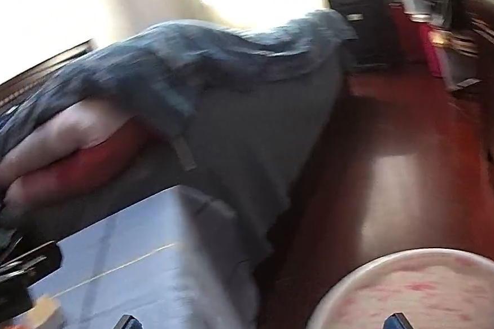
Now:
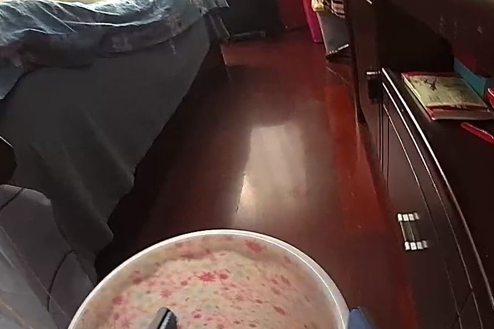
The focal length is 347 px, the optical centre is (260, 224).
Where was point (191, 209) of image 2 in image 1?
[333, 233]
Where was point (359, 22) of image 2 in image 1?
[493, 68]
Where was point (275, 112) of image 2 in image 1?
[403, 145]
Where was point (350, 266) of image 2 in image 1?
hidden
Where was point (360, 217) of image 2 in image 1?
[490, 250]
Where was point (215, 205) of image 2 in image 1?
[355, 231]
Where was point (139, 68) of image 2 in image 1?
[289, 96]
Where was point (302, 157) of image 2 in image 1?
[437, 191]
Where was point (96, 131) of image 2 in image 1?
[258, 153]
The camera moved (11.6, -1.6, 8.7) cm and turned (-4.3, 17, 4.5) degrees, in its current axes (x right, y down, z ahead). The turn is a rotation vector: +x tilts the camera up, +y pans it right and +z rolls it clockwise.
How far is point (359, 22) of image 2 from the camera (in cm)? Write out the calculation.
In image 1: (493, 68)
Lens distortion: too large to triangulate
Depth by eye: about 75.7 cm
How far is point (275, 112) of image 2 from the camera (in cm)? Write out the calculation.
In image 1: (403, 145)
Lens distortion: too large to triangulate
Depth by eye: about 137.1 cm
